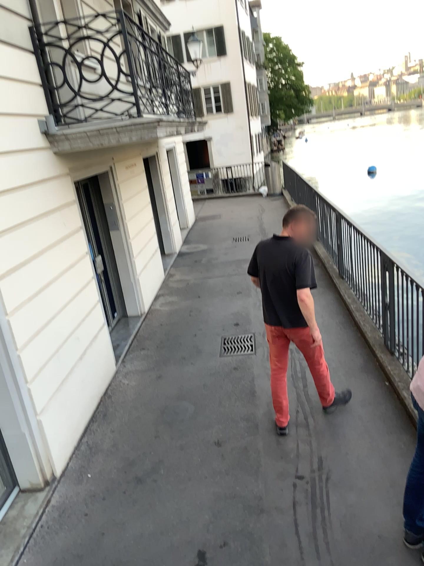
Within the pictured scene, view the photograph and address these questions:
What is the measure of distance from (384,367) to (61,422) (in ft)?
9.71

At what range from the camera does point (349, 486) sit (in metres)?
3.20

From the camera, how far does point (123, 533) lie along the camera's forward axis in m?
3.09

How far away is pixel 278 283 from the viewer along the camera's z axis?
3408 millimetres

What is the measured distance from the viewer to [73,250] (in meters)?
4.55

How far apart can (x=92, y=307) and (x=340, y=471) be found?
9.46 feet

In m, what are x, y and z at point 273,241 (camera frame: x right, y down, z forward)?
(0.45, -0.30, 3.45)

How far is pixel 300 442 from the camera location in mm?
3701

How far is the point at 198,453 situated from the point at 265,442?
538mm

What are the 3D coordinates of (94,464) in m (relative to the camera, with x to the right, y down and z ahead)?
(-0.95, 1.47, 3.78)

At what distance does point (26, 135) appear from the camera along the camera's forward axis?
3857mm

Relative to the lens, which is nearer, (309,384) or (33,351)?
(33,351)

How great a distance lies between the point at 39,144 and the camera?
13.5 ft

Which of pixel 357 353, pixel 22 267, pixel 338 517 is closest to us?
pixel 338 517

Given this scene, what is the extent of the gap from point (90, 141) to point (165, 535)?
3.35 metres

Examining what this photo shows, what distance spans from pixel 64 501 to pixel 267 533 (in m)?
1.51

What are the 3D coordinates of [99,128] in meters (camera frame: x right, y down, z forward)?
(-1.04, -1.40, 4.32)

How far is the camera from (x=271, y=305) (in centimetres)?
353

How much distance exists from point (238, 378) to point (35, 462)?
2.11 m

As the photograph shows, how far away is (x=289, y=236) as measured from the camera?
3.42 m

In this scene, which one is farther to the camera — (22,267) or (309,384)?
(309,384)

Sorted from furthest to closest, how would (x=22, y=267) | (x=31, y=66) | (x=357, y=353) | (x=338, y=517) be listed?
(x=357, y=353) > (x=31, y=66) > (x=22, y=267) > (x=338, y=517)

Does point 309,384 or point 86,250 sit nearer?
point 309,384
